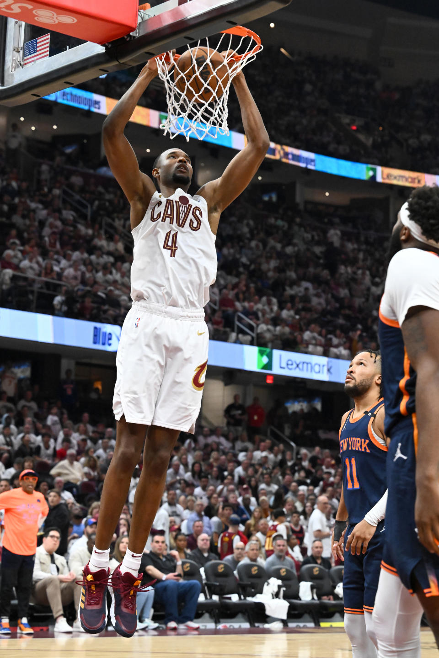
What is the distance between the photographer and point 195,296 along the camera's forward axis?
4332mm

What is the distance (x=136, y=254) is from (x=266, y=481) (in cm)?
1217

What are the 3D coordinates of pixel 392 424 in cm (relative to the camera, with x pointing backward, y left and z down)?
(-281, -60, 33)

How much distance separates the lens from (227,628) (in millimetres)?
11172

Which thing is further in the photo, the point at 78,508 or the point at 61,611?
the point at 78,508

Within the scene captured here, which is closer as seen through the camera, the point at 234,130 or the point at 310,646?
the point at 310,646

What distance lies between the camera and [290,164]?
88.1 feet

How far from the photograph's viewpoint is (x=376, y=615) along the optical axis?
2.95 meters

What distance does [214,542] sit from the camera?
1232 cm

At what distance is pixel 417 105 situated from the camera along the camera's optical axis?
28969mm

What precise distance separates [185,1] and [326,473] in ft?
47.4

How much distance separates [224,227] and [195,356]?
64.7 feet

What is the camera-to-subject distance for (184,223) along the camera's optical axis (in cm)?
436

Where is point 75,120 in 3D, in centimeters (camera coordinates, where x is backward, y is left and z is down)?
(-2336, 418, -603)

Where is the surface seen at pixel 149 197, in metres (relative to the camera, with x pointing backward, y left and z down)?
(-4.40, 0.38, -0.72)

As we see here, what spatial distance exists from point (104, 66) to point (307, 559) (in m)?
9.77

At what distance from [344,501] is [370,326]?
62.8 feet

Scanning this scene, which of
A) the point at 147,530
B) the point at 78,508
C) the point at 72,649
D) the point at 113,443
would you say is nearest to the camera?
the point at 147,530

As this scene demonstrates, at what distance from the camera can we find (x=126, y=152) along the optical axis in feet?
13.7

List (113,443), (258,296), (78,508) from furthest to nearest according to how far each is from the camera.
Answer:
(258,296) → (113,443) → (78,508)

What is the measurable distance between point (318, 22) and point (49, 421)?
59.8 feet

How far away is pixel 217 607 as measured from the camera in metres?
11.0

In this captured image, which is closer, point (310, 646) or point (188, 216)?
point (188, 216)
